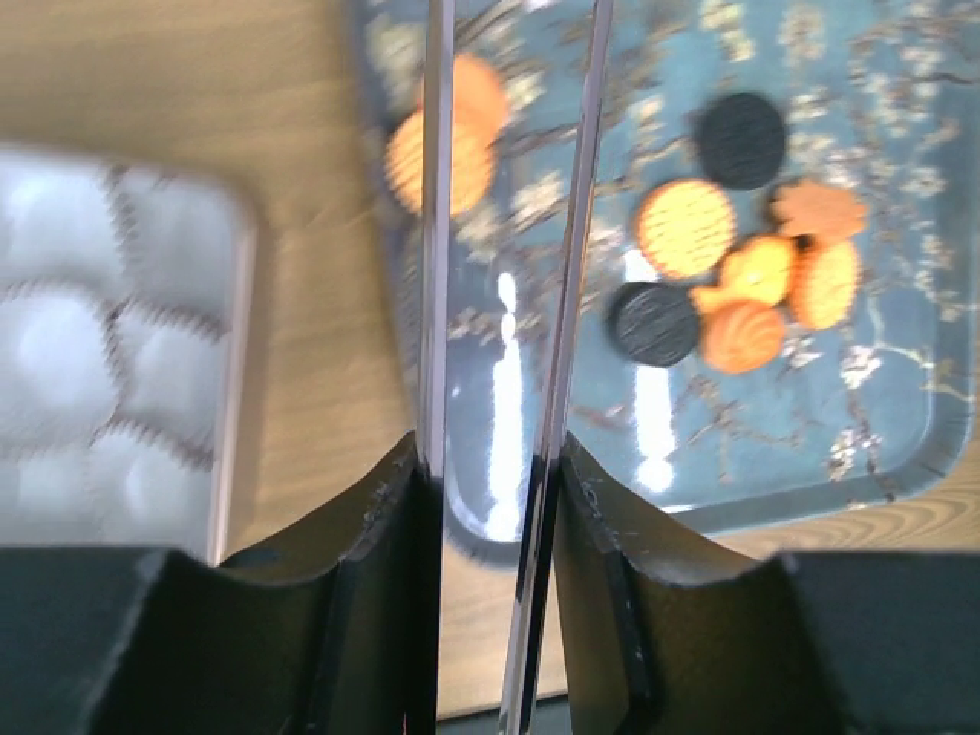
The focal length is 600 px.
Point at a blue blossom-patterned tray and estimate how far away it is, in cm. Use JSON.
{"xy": [859, 417], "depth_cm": 34.3}
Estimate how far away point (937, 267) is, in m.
0.329
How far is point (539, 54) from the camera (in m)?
0.286
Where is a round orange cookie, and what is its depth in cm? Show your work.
Position in the image: (685, 221)
Edges: (644, 254), (726, 200)
Size in pixels = √((726 - 644)² + (254 - 200)²) = 98 px
Actual size ≈ 4.9 cm
Distance from the camera = focal length · actual size / size in pixels = 600 · 4.9 / 98 = 30.0 cm
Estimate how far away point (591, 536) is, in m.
0.084
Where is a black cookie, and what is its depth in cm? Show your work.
Position in the image: (740, 137)
Edges: (741, 94), (741, 189)
Size in pixels = 189 - 94 = 95 px
Actual size ≈ 4.5 cm
Distance from the camera = focal length · actual size / size in pixels = 600 · 4.5 / 95 = 28.4 cm
